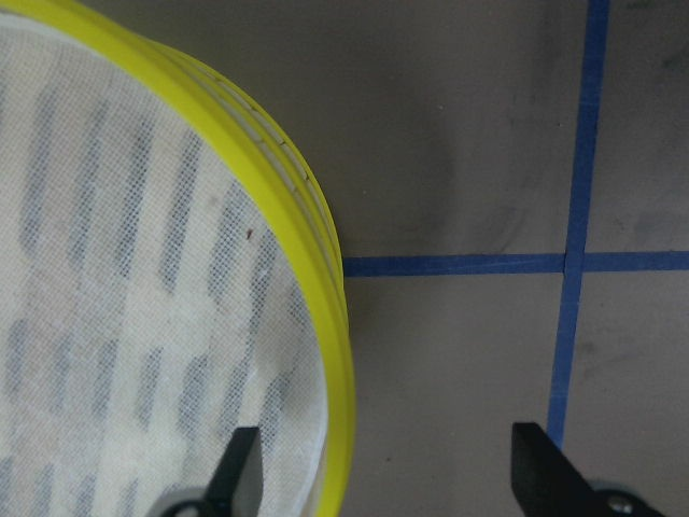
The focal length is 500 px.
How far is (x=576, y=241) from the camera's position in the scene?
0.25m

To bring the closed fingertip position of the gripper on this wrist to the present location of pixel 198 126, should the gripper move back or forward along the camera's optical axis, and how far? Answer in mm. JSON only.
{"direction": "back", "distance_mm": 41}

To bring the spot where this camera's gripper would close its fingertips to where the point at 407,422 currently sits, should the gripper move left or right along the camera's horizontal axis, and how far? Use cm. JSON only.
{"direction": "right", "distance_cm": 2.1}

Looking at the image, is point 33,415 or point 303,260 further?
point 33,415

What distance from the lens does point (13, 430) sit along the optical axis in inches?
6.58

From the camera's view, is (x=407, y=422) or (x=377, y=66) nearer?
(x=377, y=66)

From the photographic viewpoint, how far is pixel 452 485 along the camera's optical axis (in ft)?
0.92

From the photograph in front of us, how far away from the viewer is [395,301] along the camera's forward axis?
0.25 metres

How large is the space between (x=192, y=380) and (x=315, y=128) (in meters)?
0.12

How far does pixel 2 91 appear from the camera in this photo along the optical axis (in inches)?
5.42

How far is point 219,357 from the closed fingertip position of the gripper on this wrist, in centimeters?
5.9

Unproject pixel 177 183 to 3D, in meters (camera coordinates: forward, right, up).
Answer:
(0.149, -0.050, 0.022)

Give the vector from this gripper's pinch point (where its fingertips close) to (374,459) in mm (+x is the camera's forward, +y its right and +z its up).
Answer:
(115, 3, -53)

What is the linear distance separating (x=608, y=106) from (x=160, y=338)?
220mm

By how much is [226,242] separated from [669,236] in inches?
8.76

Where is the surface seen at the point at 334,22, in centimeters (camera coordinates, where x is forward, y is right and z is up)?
(22.0, -0.5, 10.4)

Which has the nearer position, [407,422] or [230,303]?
[230,303]

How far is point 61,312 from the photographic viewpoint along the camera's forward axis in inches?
6.26

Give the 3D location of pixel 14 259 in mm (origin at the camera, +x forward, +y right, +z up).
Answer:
(154, -102, 0)

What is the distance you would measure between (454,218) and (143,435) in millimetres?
163

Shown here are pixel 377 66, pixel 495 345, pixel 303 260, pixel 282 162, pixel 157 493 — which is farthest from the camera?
pixel 495 345

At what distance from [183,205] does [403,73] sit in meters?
0.13

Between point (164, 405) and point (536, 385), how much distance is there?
19.2 cm

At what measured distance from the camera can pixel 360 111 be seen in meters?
0.23

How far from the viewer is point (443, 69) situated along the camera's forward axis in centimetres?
22.7

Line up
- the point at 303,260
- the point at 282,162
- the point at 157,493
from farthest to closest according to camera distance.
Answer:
the point at 157,493
the point at 282,162
the point at 303,260

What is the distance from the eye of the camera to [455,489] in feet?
0.93
